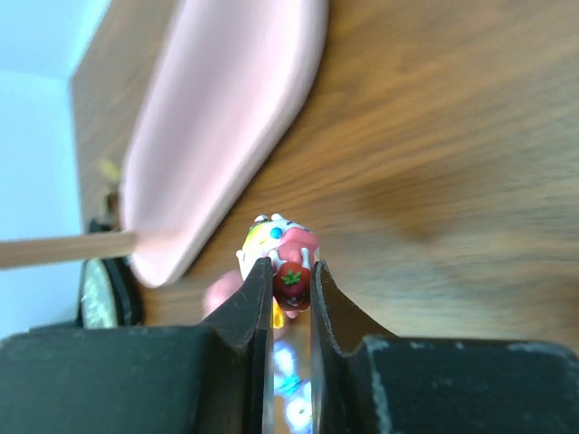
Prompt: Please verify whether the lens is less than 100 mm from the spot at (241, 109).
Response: no

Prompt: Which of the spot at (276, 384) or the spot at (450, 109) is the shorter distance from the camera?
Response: the spot at (276, 384)

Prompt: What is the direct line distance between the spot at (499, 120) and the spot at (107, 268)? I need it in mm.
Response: about 589 mm

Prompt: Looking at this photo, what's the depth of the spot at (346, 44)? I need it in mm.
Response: about 224 mm

